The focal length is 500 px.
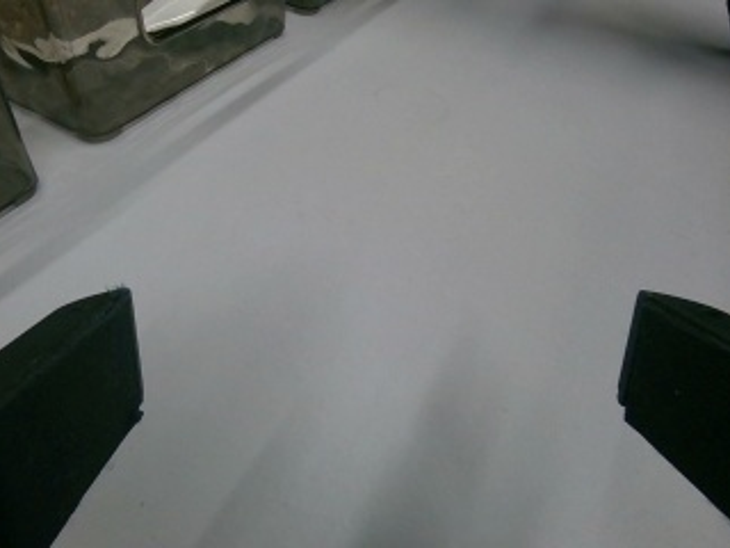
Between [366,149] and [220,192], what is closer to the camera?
[220,192]

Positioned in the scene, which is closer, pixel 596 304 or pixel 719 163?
pixel 596 304

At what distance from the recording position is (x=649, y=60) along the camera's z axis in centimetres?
34.4

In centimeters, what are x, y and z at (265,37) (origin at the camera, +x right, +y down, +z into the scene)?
(-5.6, -13.3, 27.5)

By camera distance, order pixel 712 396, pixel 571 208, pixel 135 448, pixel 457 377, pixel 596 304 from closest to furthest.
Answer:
1. pixel 712 396
2. pixel 135 448
3. pixel 457 377
4. pixel 596 304
5. pixel 571 208

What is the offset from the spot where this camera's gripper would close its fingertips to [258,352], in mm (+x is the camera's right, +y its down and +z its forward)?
(-36, 17, 40)

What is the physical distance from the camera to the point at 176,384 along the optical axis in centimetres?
14.3

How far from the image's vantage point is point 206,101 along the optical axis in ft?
0.776

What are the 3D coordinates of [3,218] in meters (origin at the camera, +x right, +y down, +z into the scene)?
(-0.132, -0.020, 0.171)

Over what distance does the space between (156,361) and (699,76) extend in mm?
377

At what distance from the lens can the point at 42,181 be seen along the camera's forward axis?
7.35 inches

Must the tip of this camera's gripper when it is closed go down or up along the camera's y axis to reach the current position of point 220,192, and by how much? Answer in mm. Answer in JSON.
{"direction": "up", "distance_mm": 41}

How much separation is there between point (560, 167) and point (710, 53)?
0.220m

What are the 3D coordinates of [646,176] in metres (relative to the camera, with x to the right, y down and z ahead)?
(0.138, -0.048, 0.252)

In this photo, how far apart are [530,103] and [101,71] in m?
0.217

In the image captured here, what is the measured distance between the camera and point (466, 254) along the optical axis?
0.645 ft

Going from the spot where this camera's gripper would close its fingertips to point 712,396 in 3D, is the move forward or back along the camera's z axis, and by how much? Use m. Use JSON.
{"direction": "back", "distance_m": 0.043}

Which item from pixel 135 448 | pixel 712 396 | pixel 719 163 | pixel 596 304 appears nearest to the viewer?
pixel 712 396

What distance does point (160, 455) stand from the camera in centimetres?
12.9

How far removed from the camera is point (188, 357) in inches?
5.87

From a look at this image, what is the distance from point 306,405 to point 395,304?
4.9 centimetres

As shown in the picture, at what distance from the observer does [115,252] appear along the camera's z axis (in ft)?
0.559

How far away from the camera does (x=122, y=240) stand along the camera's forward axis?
0.174 m

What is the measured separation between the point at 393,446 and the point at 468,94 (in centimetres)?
20.7

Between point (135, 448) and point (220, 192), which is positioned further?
point (220, 192)

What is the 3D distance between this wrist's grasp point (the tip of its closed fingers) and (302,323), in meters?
0.056

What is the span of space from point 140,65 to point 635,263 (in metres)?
0.222
